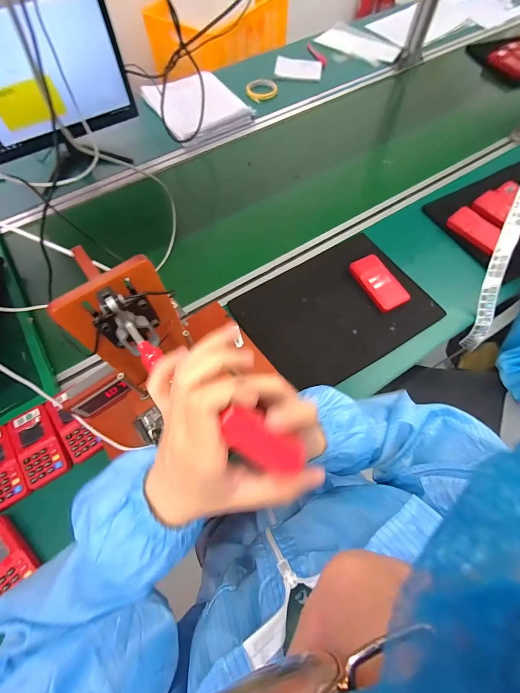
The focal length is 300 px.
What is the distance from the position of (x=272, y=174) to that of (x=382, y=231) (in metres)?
0.485

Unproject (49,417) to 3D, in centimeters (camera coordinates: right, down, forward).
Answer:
(-34.4, 11.5, 49.6)

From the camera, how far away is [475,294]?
1.950 ft

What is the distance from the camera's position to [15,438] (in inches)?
19.06

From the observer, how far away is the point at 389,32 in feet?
3.471

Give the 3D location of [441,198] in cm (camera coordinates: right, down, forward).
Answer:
(41.6, -33.9, 69.7)

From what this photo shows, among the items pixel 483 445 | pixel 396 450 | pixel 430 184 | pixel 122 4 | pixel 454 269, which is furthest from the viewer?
pixel 122 4

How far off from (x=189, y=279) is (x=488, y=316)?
0.837m

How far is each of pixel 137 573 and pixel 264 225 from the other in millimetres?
1038

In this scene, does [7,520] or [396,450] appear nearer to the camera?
[396,450]

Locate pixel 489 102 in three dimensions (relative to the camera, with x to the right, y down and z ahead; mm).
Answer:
(695, -736, 918)

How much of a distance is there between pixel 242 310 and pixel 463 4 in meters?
1.468

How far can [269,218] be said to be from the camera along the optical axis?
1060 mm

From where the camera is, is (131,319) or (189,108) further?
(189,108)

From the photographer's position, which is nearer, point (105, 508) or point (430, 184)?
point (105, 508)

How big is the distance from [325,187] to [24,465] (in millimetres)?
1113

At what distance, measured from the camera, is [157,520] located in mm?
210

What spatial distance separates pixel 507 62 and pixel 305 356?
1221 mm

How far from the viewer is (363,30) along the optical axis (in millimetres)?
1058

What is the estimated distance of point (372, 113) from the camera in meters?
1.015

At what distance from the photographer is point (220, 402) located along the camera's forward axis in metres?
0.168

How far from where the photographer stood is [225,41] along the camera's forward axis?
143.4cm

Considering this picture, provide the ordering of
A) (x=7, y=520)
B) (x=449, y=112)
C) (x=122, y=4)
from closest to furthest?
1. (x=7, y=520)
2. (x=449, y=112)
3. (x=122, y=4)
